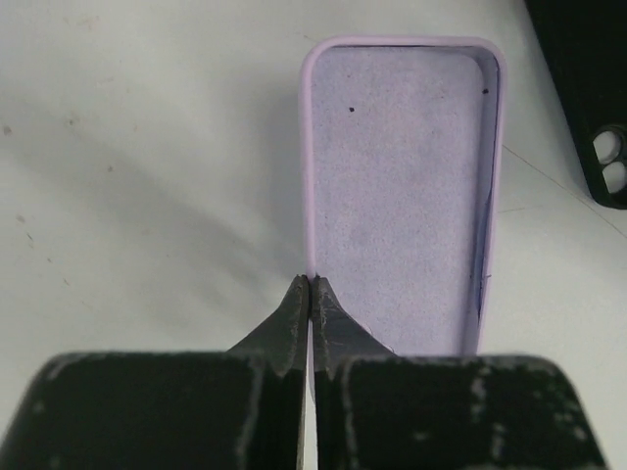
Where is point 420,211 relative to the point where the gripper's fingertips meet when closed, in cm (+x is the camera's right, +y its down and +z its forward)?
(4.5, -2.7, 0.2)

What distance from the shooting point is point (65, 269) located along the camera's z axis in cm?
21.3

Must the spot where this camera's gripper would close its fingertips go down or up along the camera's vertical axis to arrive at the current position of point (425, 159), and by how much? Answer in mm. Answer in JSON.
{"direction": "up", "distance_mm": 47}

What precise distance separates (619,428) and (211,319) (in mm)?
265

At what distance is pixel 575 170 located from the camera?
0.200 meters

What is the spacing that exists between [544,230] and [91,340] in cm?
26.8

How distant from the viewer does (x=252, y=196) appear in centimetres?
20.4

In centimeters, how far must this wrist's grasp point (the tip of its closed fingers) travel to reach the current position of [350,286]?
1.8

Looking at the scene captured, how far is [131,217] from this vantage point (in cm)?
20.7

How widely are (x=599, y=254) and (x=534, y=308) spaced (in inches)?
1.83

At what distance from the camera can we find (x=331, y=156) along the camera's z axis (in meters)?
0.142

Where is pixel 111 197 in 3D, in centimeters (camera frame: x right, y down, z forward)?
(-11.0, -1.9, 20.4)

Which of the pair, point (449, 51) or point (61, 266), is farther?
point (61, 266)

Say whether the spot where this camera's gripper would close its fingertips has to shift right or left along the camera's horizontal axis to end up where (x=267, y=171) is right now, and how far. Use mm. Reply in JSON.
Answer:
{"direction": "left", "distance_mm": 23}

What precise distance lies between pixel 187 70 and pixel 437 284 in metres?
0.158

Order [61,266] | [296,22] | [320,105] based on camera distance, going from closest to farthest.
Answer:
[320,105] < [296,22] < [61,266]

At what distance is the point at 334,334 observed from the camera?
0.282ft

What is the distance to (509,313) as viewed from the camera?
8.60 inches

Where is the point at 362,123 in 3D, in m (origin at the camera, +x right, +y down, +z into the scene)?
(0.018, -0.041, 0.141)

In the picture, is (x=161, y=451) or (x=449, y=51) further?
(x=449, y=51)

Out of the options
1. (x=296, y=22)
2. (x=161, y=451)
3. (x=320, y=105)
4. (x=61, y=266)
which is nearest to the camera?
(x=161, y=451)

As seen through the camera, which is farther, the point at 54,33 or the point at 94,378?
the point at 54,33

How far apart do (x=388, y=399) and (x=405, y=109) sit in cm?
13.0

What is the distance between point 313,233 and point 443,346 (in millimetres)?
81

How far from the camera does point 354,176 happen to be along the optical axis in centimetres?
14.5

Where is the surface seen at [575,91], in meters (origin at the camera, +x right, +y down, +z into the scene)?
(0.129, -0.070, 0.184)

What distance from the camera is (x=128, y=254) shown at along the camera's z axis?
211mm
